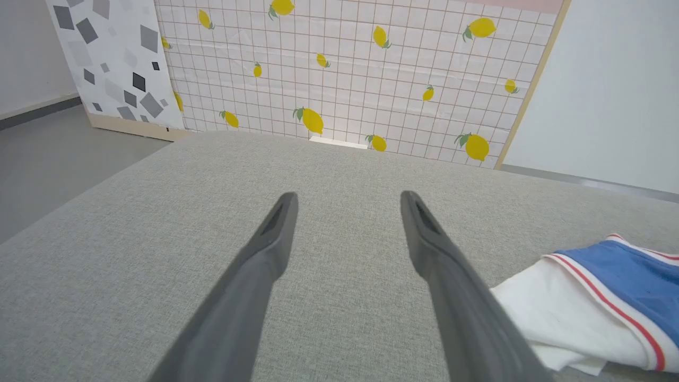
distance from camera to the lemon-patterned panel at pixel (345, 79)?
Around 87.1 centimetres

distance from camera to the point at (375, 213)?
Around 29.2 centimetres

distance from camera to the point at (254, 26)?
Around 84.0 centimetres

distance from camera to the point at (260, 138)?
Around 46.7 centimetres

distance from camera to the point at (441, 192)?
Around 33.9 centimetres

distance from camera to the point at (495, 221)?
Around 29.4 centimetres

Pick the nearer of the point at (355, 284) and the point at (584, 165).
The point at (355, 284)

